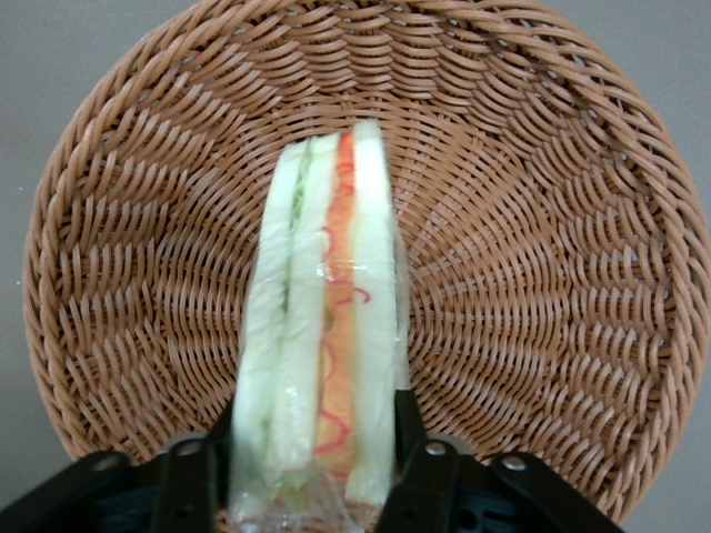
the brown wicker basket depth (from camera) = 0.22m.
